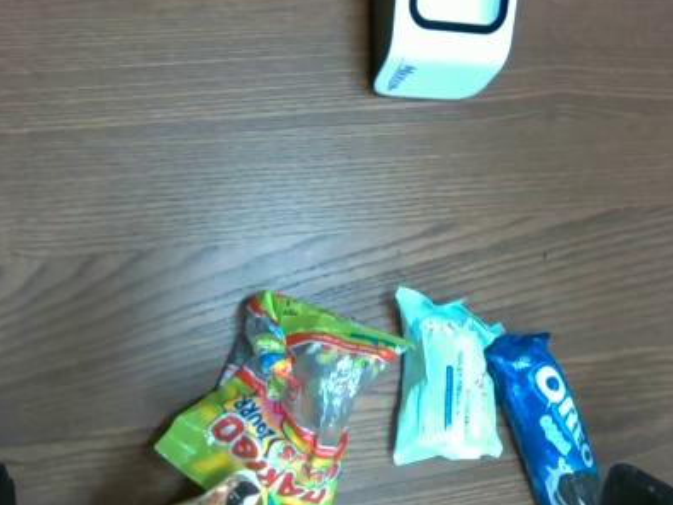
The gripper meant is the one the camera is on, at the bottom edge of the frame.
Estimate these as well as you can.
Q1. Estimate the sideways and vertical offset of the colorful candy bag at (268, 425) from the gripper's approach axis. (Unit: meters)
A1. left 0.021 and down 0.165

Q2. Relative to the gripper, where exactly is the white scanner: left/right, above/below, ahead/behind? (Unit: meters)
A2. right 0.096, up 0.071 and forward 0.345

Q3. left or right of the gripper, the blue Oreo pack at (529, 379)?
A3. right

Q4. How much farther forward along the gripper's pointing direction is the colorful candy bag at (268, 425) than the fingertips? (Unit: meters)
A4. 0.222

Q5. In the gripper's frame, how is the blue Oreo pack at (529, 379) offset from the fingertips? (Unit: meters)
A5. right 0.168, down 0.159 and forward 0.267

